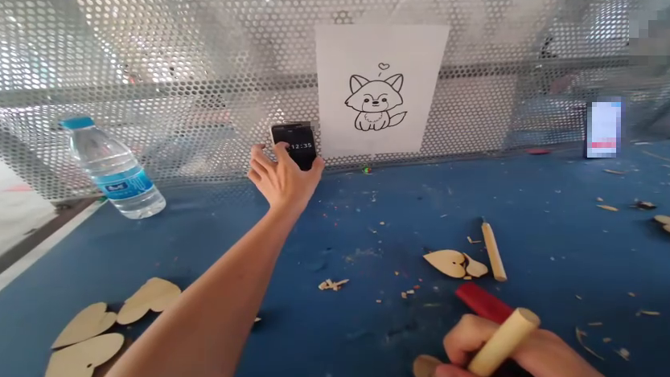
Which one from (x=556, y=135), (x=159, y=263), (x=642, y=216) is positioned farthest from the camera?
(x=556, y=135)

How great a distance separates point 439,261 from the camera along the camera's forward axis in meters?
0.338

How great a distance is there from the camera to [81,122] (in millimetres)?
341

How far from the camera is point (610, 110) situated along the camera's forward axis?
1.805ft

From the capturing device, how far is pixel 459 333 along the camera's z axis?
0.194 m

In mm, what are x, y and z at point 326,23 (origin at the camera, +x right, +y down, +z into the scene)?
(-13, -320, 332)

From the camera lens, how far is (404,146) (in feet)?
1.731

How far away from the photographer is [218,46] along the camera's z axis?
430 millimetres

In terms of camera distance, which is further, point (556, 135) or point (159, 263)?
point (556, 135)

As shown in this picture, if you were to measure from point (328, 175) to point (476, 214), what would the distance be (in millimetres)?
290

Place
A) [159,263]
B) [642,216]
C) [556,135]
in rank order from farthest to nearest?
1. [556,135]
2. [642,216]
3. [159,263]

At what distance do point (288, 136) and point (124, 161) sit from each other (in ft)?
0.835

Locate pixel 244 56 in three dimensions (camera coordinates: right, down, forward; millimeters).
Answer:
(-164, -319, 423)

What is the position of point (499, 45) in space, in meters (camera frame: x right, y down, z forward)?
(0.281, -0.323, 0.394)

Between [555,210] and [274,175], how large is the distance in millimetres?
456

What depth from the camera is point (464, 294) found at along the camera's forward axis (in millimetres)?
286

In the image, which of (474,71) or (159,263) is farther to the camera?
(474,71)

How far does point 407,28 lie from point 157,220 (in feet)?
1.913

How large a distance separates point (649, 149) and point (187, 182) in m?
1.080

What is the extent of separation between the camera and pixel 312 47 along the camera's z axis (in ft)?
1.173

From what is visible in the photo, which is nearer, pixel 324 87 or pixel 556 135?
pixel 324 87

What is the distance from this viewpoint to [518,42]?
1.294 ft

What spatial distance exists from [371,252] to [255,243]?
0.161 meters
